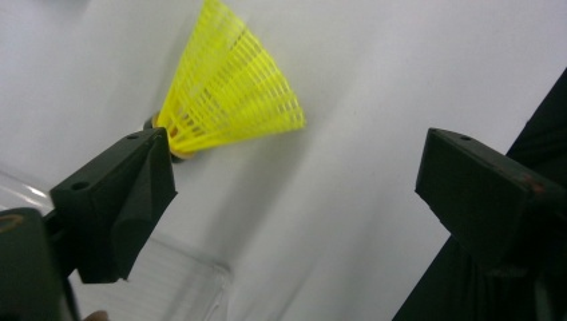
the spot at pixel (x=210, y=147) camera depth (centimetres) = 16
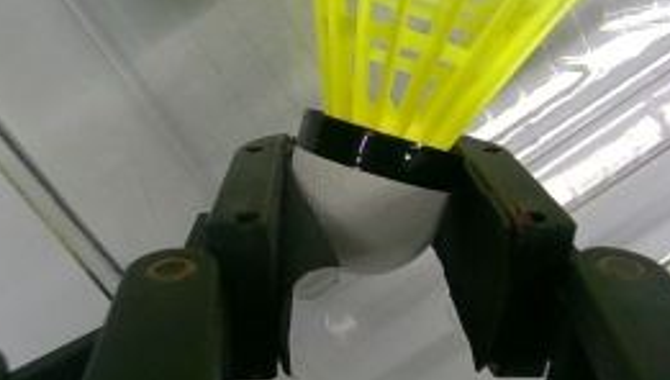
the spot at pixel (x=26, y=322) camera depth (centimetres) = 14
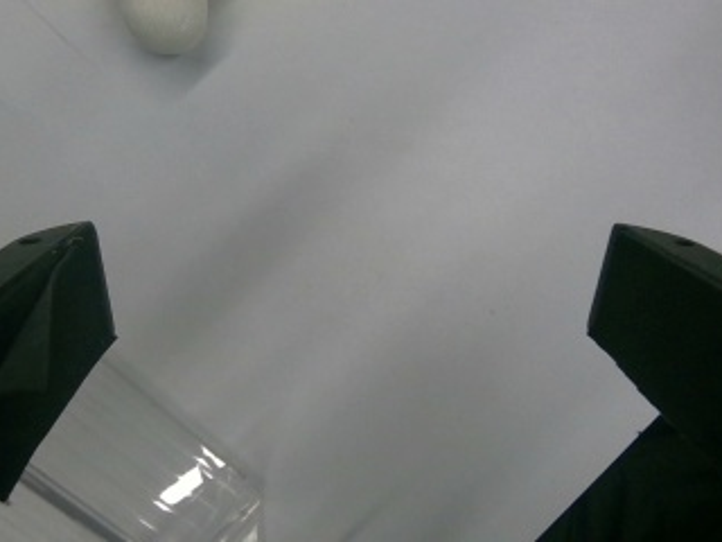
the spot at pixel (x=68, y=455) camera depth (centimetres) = 18
